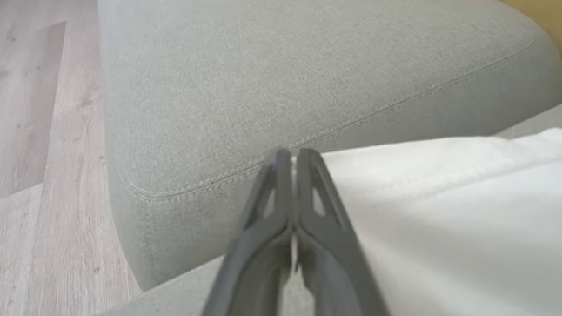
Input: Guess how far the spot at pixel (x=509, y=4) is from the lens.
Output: Close to 584 millimeters.
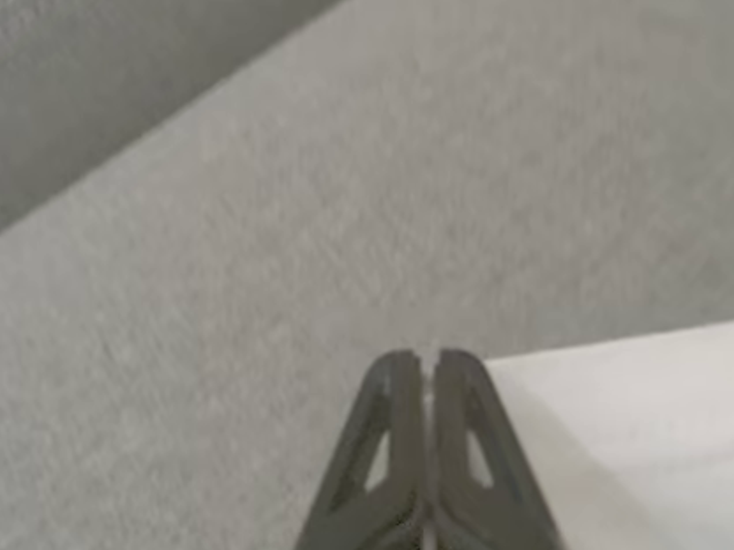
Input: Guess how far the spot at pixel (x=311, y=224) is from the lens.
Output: Close to 186 millimeters.
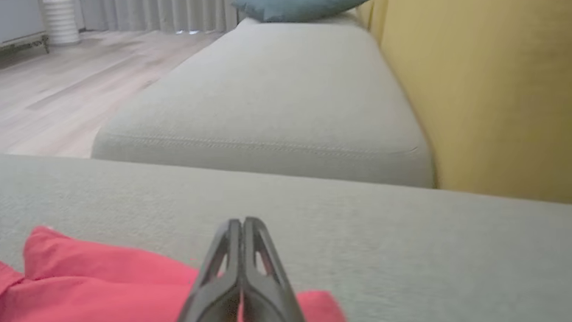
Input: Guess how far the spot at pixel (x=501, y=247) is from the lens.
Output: Close to 288 millimeters.
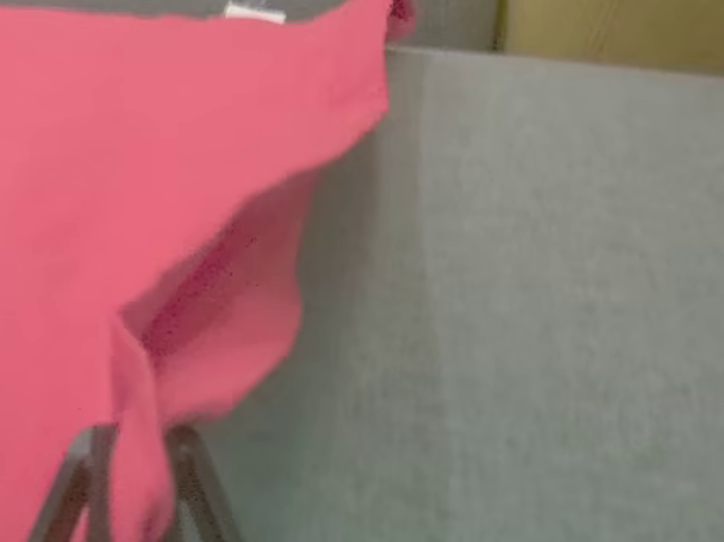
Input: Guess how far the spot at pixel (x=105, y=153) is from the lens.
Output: Close to 239 millimeters.
